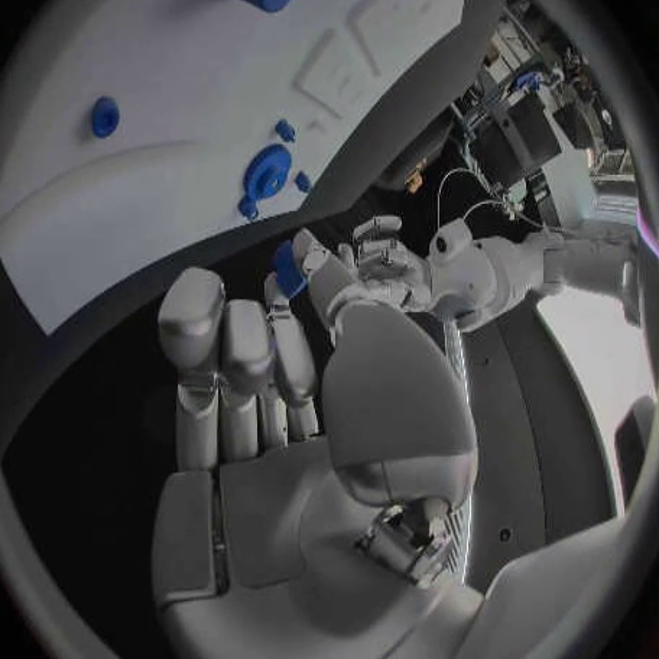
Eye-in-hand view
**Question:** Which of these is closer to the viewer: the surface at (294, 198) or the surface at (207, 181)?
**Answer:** surface at (207, 181)

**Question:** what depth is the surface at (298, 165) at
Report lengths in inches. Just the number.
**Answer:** 8.9

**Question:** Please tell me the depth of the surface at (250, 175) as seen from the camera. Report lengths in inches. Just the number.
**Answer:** 6.4

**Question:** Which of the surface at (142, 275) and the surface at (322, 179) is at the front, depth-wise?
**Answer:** surface at (142, 275)

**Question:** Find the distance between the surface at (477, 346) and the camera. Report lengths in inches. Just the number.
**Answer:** 79.0

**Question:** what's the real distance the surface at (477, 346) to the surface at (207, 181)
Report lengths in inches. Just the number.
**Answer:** 105.9

